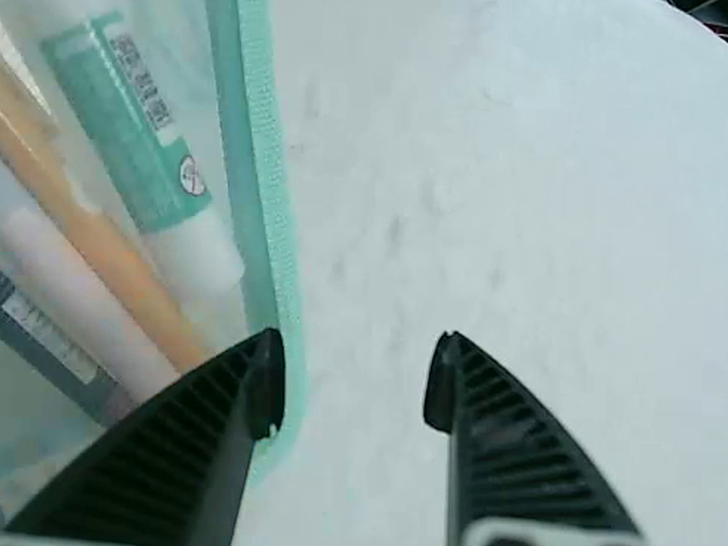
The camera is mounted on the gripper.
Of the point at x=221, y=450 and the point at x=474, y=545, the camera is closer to the point at x=474, y=545.
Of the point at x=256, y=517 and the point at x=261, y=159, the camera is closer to the point at x=256, y=517.
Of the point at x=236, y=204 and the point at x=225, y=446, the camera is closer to the point at x=225, y=446.
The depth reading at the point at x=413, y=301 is 25.8 cm.
